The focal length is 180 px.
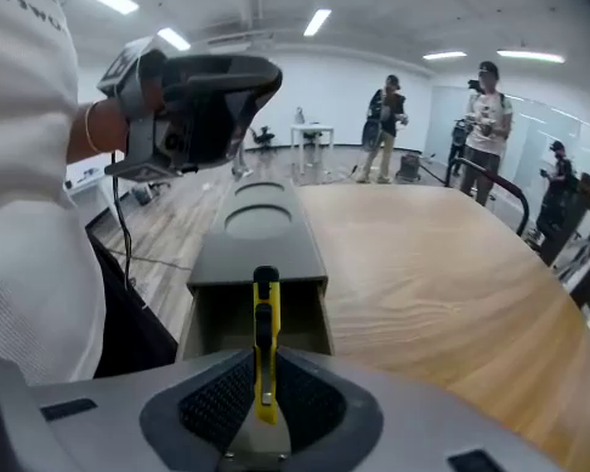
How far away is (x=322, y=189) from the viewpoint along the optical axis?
1.576ft

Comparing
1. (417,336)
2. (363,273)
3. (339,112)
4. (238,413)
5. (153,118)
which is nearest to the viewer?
(238,413)

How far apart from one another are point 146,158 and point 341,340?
0.265m

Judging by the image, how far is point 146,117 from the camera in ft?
0.390

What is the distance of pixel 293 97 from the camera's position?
3.709 meters

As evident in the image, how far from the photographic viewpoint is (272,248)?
0.573 ft

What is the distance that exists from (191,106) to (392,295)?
30.9 centimetres

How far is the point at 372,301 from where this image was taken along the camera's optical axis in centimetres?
21.4

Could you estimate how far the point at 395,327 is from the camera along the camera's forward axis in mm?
184

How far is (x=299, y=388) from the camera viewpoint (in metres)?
0.073

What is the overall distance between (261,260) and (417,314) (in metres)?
0.197

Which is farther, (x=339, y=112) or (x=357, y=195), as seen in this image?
(x=339, y=112)

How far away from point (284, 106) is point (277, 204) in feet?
15.194

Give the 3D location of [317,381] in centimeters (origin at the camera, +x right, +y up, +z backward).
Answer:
(1.1, -6.1, -6.4)

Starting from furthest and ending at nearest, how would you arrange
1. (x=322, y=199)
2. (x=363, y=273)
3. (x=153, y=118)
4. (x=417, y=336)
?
(x=322, y=199)
(x=363, y=273)
(x=417, y=336)
(x=153, y=118)

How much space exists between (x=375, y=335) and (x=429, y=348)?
2.53 inches

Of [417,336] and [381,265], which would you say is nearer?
[417,336]

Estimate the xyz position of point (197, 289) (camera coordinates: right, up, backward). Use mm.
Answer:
(-86, -46, -142)

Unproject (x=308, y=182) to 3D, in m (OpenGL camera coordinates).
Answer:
(0.220, 0.813, -2.782)

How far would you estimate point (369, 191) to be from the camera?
486mm

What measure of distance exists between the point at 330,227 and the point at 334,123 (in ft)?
15.224

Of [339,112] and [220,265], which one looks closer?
[220,265]

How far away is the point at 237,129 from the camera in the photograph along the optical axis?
17.0cm
